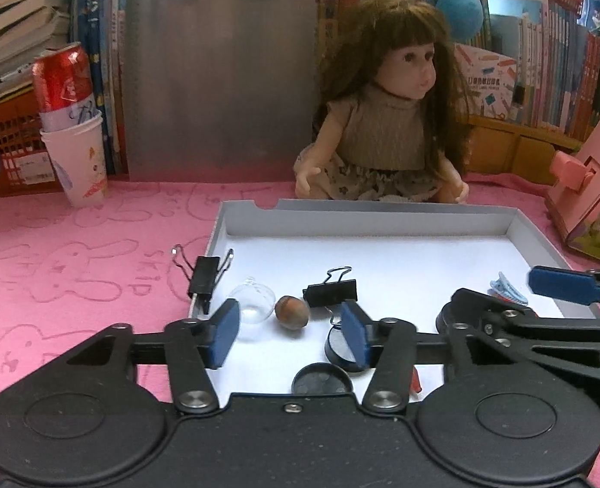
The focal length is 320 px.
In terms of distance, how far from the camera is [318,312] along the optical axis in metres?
0.216

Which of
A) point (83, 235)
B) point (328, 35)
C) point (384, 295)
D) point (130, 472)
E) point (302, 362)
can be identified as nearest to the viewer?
point (130, 472)

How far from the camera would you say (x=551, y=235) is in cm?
31.7

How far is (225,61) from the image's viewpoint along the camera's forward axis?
0.321 m

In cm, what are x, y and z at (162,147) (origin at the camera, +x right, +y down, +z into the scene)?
(-16.7, -11.5, 35.3)

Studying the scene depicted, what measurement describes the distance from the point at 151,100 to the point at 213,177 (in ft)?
0.410

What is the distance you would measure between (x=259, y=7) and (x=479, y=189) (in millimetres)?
370

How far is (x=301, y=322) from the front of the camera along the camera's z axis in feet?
0.645

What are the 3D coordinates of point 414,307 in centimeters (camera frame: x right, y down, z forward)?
(8.5, 4.8, 22.5)

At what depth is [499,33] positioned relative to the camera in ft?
1.127

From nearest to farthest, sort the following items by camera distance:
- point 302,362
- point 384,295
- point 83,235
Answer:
point 302,362 → point 384,295 → point 83,235

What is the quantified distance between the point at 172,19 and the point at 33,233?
0.951 feet

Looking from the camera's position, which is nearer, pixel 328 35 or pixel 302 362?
pixel 302 362

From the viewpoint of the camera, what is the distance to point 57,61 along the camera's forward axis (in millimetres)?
206

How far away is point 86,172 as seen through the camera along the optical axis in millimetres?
293

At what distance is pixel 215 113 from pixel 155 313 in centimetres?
24.7

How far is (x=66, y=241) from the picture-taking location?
10.20 inches

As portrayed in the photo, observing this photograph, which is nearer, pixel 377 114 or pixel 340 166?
pixel 377 114

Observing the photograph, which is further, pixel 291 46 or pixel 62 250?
pixel 291 46

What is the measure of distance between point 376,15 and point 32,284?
0.388m

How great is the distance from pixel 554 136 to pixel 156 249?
60.2 centimetres

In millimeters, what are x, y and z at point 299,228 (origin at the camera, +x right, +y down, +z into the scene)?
(-1, -13, 280)

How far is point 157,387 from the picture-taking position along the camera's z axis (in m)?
0.163
